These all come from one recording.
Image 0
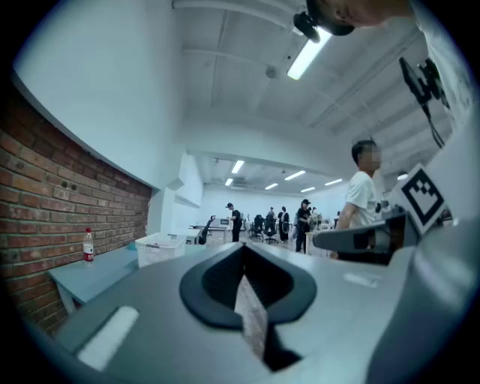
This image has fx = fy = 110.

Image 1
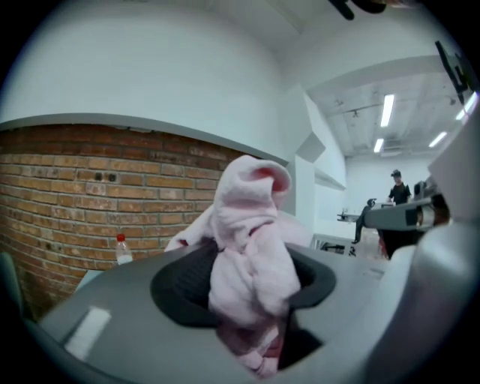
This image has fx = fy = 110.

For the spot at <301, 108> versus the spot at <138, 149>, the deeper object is the spot at <301, 108>.
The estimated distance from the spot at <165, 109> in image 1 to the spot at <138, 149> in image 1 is twenty-two centimetres.
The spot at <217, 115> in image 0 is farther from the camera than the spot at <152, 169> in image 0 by eighty-seven centimetres.
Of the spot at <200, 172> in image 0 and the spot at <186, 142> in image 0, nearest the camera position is the spot at <186, 142> in image 0.
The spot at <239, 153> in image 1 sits seventy-four centimetres from the camera.
